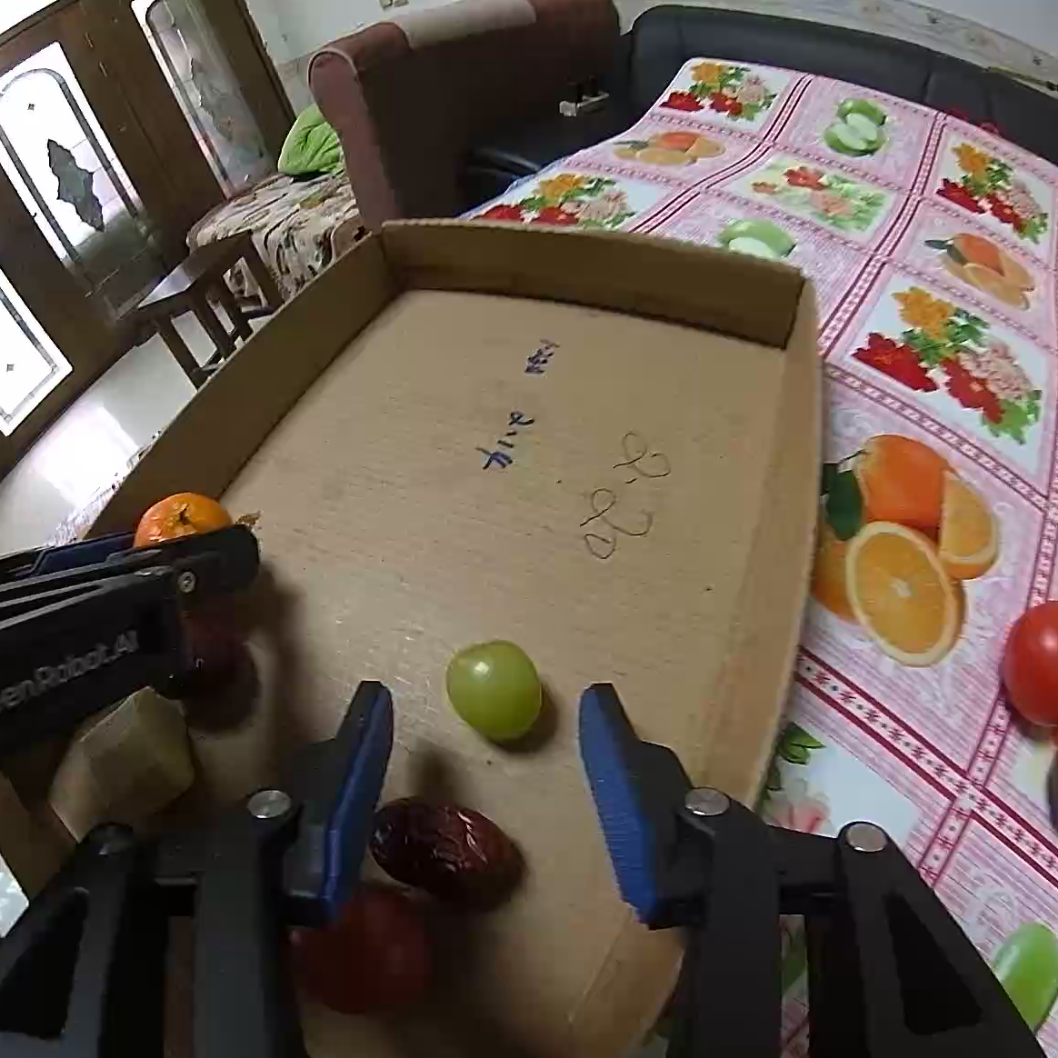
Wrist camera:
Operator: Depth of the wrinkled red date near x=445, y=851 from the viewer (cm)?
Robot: 10.8 centimeters or so.
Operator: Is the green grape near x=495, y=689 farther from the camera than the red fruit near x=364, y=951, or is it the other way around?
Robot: The green grape is the more distant one.
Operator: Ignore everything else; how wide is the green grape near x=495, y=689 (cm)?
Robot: Best guess: 2.7 centimeters.
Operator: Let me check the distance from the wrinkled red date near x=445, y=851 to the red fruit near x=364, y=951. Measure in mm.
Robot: Roughly 29 millimeters.
